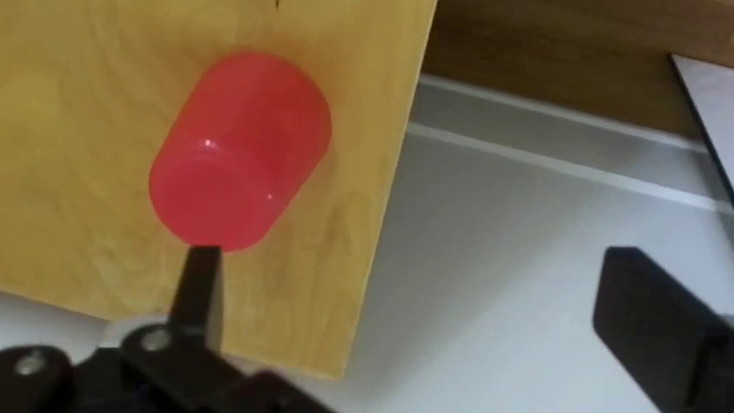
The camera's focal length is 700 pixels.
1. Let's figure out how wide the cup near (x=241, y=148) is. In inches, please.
Around 2.5 inches, I'd say.
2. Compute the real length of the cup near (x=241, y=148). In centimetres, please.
Best guess, 10.1 centimetres.
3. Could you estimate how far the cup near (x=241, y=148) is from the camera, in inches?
Looks like 11.3 inches.
